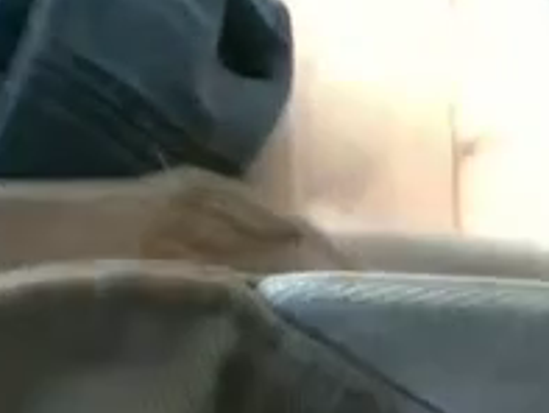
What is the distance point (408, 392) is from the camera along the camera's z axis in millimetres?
112

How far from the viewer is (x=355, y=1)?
0.372 metres

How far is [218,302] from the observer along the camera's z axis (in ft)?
0.365

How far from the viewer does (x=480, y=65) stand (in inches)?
13.34

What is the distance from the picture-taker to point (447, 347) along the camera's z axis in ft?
0.356

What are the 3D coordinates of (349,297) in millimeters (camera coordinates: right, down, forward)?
(9, 11, 107)

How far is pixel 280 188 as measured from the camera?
0.298 metres

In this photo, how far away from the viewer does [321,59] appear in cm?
34.6

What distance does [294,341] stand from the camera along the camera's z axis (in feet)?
0.361

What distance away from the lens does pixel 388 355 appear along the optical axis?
0.360ft
